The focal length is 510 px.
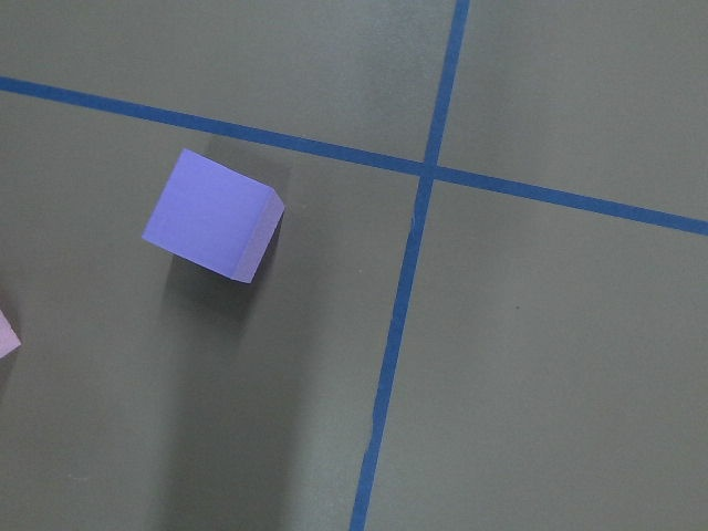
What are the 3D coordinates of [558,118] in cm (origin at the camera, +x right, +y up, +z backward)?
(14.9, 10.6, -37.3)

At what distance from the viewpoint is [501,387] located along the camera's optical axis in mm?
364

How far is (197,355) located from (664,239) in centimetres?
34.7

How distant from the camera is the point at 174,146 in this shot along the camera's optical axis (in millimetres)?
373

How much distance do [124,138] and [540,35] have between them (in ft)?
1.034

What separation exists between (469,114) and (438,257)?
0.352 ft

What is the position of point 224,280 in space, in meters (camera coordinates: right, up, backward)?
(-0.094, -0.012, -0.368)

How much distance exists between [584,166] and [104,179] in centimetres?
35.0

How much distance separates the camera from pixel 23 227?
36.9 centimetres

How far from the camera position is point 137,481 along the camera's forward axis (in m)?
0.360

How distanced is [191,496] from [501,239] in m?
0.286

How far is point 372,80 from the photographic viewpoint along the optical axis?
375mm

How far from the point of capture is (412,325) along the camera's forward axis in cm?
36.6

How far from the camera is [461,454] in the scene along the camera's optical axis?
0.361 metres

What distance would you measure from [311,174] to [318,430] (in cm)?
18.4

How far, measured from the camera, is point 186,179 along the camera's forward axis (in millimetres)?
309

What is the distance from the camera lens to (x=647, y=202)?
37.0 centimetres

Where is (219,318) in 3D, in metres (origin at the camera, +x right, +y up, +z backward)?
(-0.097, -0.039, -0.366)
